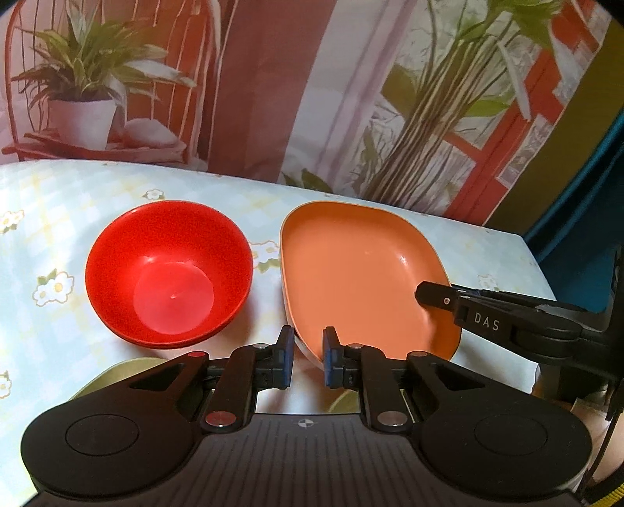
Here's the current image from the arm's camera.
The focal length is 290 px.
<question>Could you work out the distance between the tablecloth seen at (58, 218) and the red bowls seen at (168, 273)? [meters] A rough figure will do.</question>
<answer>Somewhere around 0.16m.</answer>
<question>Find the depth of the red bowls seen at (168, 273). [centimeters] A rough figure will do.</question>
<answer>Maybe 21cm.</answer>
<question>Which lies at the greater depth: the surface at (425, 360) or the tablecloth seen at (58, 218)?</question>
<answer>The tablecloth seen at (58, 218), I'd say.</answer>
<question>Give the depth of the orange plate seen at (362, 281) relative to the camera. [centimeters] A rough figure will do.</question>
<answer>The camera is 22cm from the orange plate seen at (362, 281).</answer>
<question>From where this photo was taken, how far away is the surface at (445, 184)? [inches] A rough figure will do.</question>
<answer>The surface at (445, 184) sits about 16in away.</answer>
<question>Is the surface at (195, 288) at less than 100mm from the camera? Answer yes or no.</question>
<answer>No</answer>
